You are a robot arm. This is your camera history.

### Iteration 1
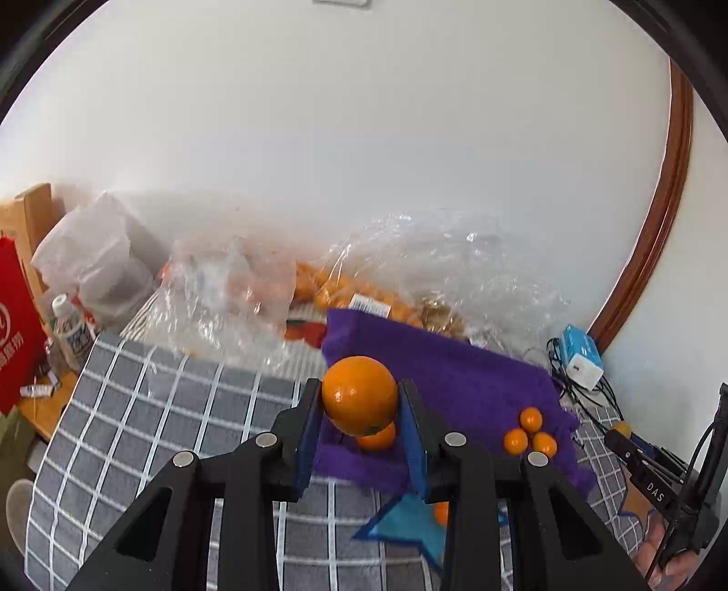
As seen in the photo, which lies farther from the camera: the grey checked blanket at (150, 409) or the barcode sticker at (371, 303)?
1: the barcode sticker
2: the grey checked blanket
1

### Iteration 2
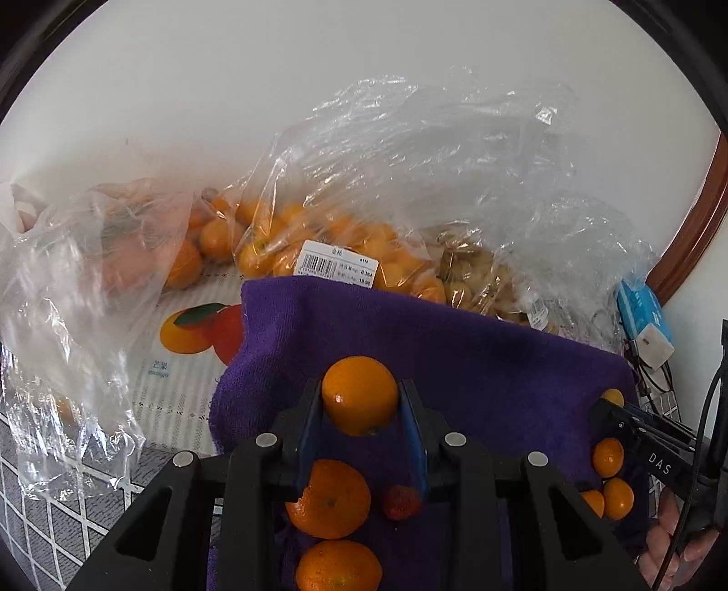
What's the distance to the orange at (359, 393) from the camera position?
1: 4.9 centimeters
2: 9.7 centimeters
2
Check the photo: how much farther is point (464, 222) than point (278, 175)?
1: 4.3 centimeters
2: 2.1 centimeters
1
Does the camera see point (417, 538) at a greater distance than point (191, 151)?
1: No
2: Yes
1
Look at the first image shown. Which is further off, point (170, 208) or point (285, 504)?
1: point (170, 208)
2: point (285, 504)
1

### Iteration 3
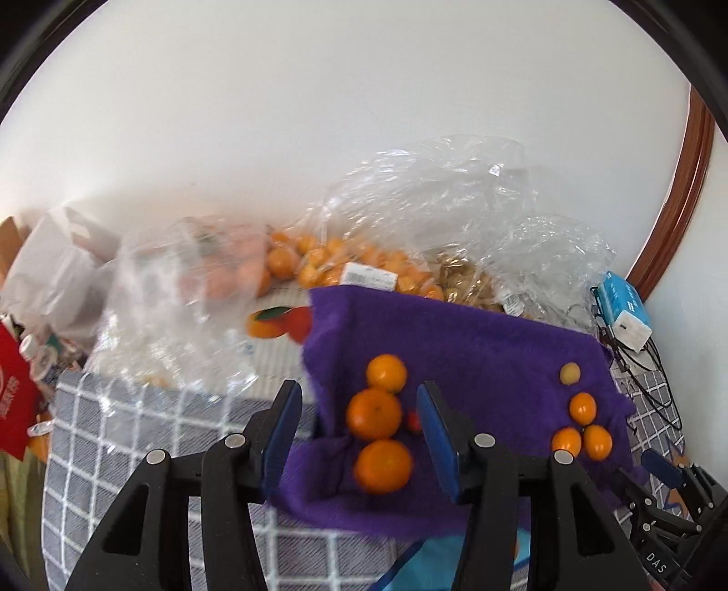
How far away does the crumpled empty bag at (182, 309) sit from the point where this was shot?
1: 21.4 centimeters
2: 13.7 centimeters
1
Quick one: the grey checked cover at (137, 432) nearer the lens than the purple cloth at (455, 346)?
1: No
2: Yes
2
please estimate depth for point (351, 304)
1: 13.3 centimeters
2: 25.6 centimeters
2
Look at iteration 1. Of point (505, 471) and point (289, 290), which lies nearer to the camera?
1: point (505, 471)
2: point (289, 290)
1
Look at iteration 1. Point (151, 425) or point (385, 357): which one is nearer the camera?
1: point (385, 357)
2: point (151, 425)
2
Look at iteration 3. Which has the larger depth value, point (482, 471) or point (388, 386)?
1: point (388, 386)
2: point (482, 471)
1
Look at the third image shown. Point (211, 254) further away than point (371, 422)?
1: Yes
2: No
1
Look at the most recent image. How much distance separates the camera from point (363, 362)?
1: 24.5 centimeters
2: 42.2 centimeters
1
